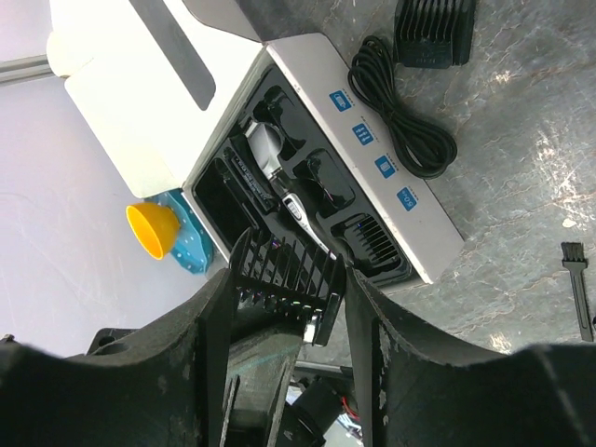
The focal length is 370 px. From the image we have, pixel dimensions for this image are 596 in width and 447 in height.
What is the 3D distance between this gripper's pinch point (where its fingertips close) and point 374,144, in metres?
0.16

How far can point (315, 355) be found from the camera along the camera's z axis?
0.57 metres

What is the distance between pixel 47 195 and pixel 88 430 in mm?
777

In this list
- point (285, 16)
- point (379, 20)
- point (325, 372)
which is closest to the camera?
point (379, 20)

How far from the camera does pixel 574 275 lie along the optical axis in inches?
9.54

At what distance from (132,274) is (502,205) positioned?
2.226 ft

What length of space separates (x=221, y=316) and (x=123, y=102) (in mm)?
441

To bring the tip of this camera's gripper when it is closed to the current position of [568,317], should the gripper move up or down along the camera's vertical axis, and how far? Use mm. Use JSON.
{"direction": "down", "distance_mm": 47}

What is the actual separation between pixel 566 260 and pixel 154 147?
44.2 centimetres

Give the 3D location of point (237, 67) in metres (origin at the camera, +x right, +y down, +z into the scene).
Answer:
(-0.047, -0.125, 0.289)

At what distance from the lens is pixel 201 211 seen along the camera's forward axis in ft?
1.54

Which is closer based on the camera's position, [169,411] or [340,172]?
[169,411]

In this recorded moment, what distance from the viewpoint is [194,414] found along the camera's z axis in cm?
7.9

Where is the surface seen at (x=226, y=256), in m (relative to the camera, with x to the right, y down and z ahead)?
(-0.089, 0.042, 0.469)

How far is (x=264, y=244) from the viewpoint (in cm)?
16.1

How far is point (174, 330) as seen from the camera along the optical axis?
84mm

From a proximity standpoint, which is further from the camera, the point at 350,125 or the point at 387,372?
the point at 350,125

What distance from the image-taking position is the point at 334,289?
0.490 ft

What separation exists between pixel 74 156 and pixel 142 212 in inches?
9.06

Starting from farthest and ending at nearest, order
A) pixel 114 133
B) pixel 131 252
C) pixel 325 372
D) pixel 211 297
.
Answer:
pixel 131 252 → pixel 325 372 → pixel 114 133 → pixel 211 297

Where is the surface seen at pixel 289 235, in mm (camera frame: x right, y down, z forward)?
(-7, 11, 367)

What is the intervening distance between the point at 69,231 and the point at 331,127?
2.074ft

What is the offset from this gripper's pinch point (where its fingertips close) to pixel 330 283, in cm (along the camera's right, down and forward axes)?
(1.6, 0.3, 0.0)

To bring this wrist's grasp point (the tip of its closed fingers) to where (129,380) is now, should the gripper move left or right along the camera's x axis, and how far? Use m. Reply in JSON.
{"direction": "left", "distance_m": 0.021}

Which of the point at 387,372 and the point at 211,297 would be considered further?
the point at 211,297

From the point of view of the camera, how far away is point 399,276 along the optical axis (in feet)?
0.92

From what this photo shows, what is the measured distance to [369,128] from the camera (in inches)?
10.79
